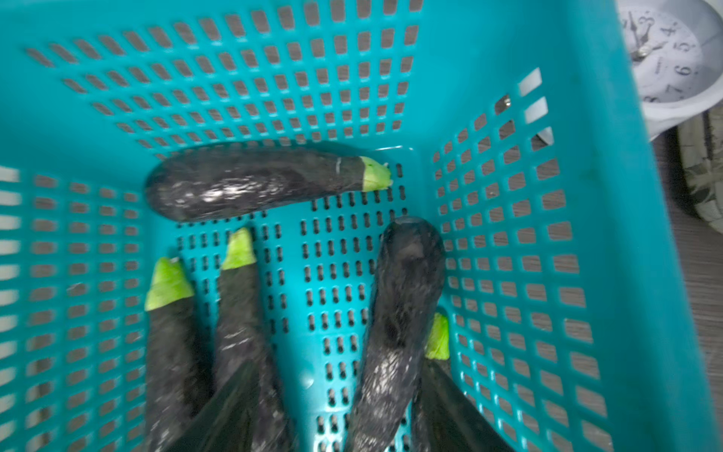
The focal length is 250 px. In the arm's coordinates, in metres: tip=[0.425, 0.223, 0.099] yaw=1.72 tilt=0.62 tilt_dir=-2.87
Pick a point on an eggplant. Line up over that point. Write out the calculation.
Eggplant: pixel (410, 266)
Where the gripper would land: (359, 327)
Offset right in the picture: about 0.029 m
Offset up in the picture: about 0.037 m
Picture right, in the arm's axes = (cos(yaw), sin(yaw)) = (cos(1.72), sin(1.72)) = (-0.149, 0.989)
Picture up, in the arm's axes = (-sin(yaw), cos(yaw)) = (-0.989, -0.149)
Move = offset right * picture right + offset up * picture up = 0.029 * (-0.149, 0.989) + 0.037 * (-0.989, -0.149) = (-0.041, 0.023) m
Target = tip + move = (0.425, 0.223) + (-0.041, 0.023) = (0.384, 0.246) m
Length of the move = sqrt((-0.041)^2 + 0.023^2) = 0.047 m
Already lined up (within 0.02 m)? 0.047 >= 0.02, so no
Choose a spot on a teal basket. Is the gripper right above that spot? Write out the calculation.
Teal basket: pixel (435, 85)
Where the gripper would land: (359, 327)
Offset right in the picture: about 0.042 m
Offset up in the picture: about 0.124 m
Picture right, in the arm's axes = (cos(yaw), sin(yaw)) = (cos(1.72), sin(1.72)) = (-0.149, 0.989)
Picture up, in the arm's axes = (-sin(yaw), cos(yaw)) = (-0.989, -0.149)
Move = offset right * picture right + offset up * picture up = 0.042 * (-0.149, 0.989) + 0.124 * (-0.989, -0.149) = (-0.129, 0.023) m
Target = tip + move = (0.425, 0.223) + (-0.129, 0.023) = (0.296, 0.246) m
Length of the move = sqrt((-0.129)^2 + 0.023^2) = 0.131 m
Lined up (within 0.02 m)? 0.131 >= 0.02, so no
